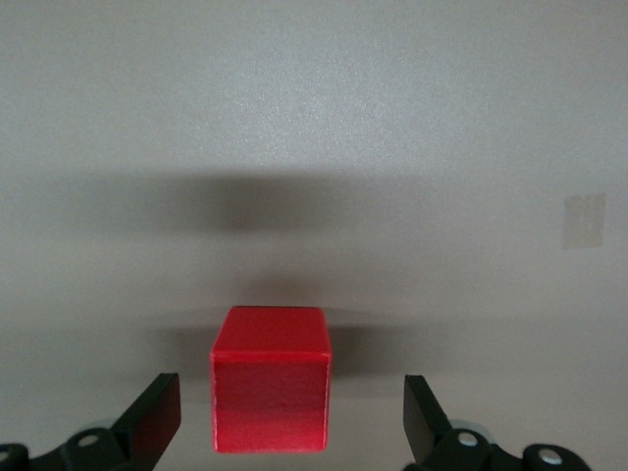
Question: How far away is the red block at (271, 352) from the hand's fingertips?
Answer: About 0.7 inches

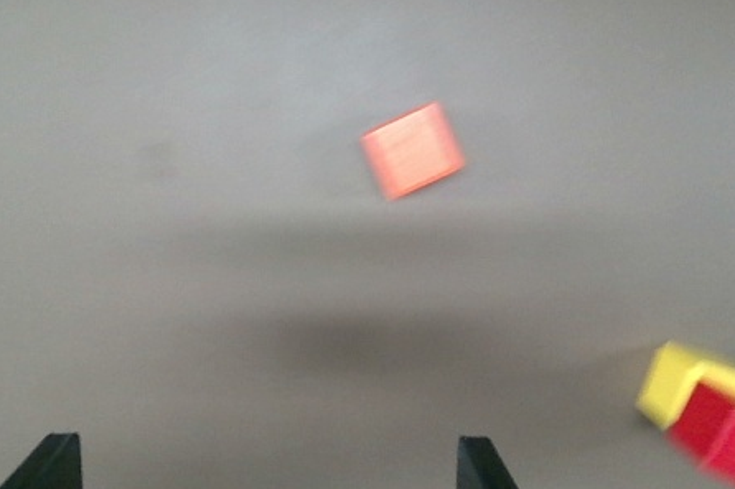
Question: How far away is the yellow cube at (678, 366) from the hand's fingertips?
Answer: About 16.2 inches

